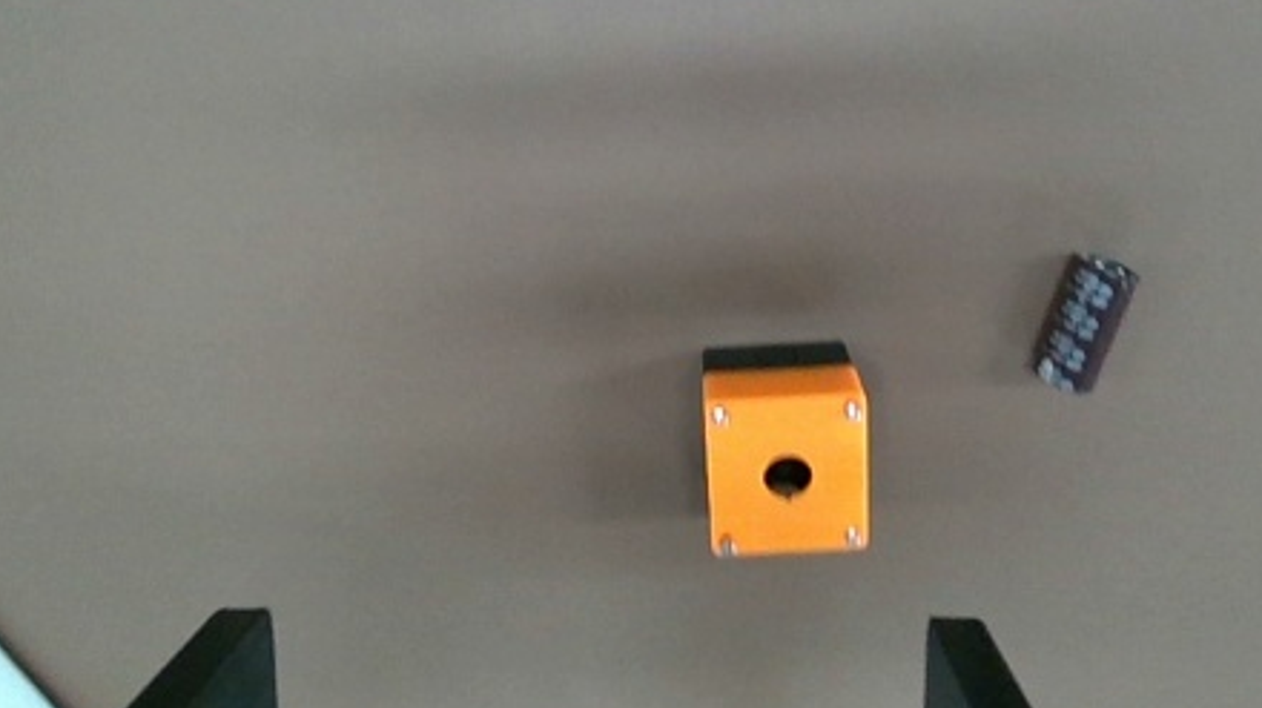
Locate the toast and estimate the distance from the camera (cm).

No toast in view, so I can't say.

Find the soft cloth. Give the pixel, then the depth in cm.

I can't spot any soft cloth.

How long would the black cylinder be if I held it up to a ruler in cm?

6.4 cm

